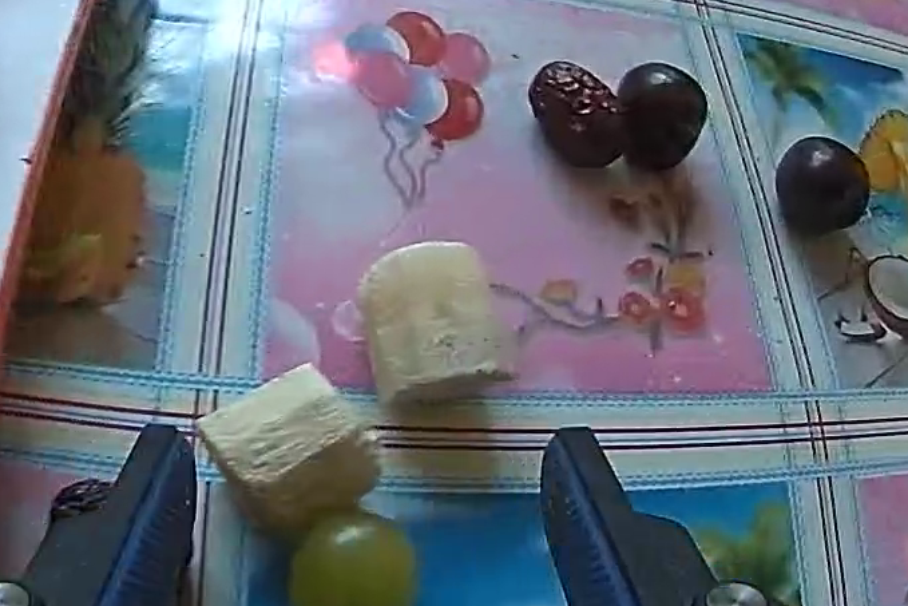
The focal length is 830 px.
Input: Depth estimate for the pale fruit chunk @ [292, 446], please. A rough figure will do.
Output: 14 cm
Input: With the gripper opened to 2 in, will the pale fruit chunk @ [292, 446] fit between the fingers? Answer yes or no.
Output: Yes
